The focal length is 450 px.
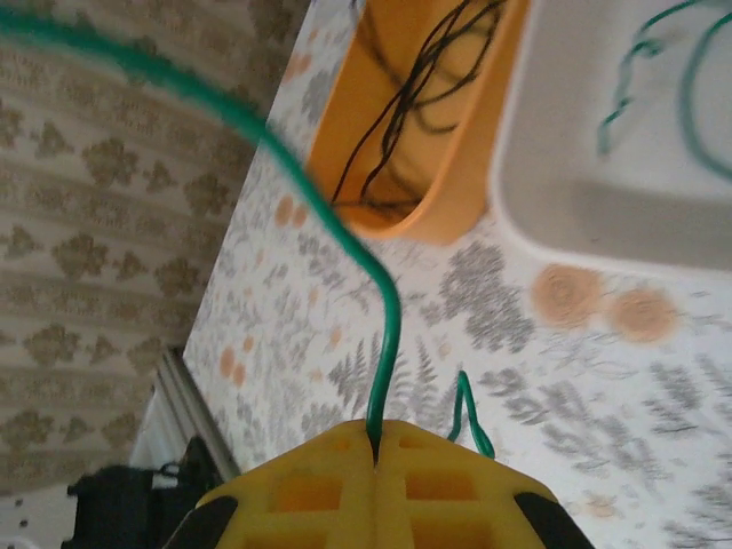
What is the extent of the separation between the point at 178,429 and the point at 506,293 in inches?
21.00

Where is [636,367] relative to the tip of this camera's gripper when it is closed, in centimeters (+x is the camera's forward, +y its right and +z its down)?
(12.8, 13.2, 1.1)

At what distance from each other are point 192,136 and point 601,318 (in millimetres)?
611

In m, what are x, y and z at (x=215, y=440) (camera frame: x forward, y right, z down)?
(0.539, -0.186, 0.202)

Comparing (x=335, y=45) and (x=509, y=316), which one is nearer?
(x=509, y=316)

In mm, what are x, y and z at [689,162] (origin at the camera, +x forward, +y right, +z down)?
(220, 160, -55)

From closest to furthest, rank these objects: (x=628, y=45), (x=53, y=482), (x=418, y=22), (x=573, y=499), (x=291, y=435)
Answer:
(x=573, y=499) → (x=628, y=45) → (x=418, y=22) → (x=291, y=435) → (x=53, y=482)

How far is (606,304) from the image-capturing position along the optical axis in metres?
0.238

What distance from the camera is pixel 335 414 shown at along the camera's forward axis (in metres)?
0.384

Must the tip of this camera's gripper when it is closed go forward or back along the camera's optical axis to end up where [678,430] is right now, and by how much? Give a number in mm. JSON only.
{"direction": "forward", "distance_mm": 110}

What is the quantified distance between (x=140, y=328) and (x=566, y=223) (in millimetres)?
668

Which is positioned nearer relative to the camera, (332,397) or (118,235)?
(332,397)

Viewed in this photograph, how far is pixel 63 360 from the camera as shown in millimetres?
656

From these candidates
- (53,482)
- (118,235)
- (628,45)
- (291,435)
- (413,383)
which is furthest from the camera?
(53,482)

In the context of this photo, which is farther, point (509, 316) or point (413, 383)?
point (413, 383)

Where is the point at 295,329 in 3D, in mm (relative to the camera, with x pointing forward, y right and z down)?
(459, -75, 57)

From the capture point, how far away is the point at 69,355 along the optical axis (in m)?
0.658

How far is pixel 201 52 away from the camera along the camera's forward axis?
0.624m

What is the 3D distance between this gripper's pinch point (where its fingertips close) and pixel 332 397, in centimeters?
30.9

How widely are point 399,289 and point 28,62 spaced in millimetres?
531

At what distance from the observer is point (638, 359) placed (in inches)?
8.72

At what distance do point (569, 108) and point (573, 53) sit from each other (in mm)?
30

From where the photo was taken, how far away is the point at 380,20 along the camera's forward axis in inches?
14.47

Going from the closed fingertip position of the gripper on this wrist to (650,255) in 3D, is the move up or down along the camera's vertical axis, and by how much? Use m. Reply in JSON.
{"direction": "up", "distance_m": 0.045}

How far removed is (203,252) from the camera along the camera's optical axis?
0.723 meters

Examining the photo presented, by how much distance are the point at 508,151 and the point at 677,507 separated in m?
0.183

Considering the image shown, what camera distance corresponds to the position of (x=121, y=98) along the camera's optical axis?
0.590 metres
